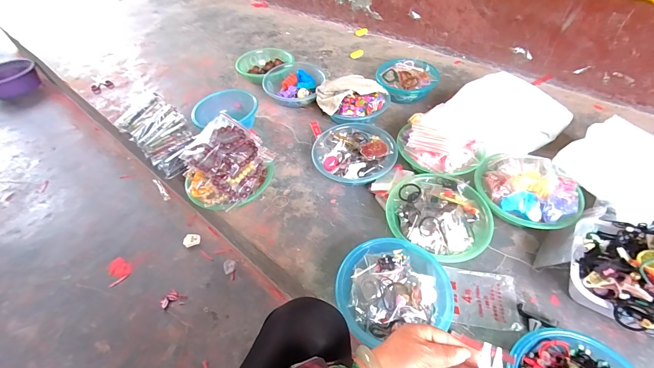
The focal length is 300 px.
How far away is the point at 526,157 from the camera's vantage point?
0.801m

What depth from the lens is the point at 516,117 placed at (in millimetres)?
963

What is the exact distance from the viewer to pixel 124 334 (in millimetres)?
822

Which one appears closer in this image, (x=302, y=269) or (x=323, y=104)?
(x=302, y=269)

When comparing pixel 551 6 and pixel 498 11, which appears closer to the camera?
pixel 551 6

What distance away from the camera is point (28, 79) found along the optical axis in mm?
1552

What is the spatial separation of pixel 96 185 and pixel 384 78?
1.194m

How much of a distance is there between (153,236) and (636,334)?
126.2cm

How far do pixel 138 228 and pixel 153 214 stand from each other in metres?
0.065

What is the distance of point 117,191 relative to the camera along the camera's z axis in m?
1.160

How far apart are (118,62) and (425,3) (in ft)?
4.636

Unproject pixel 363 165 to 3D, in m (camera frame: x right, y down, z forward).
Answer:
(0.098, -0.049, 0.809)

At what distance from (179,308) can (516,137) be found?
110.4 cm

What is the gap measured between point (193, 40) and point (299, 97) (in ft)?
2.681

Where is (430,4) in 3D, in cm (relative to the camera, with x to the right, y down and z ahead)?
(44.1, -76.2, 127.4)

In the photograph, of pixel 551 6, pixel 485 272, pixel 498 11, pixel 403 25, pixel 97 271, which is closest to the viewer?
pixel 485 272

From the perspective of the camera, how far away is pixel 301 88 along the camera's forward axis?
1.111 metres

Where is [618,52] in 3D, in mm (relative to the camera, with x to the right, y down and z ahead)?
(963, -433, 991)

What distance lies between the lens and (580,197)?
70.8 centimetres

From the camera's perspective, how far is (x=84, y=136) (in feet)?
4.517

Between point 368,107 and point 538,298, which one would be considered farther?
point 368,107

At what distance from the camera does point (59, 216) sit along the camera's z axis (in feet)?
3.601

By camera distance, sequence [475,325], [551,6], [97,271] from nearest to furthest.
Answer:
[475,325] → [97,271] → [551,6]
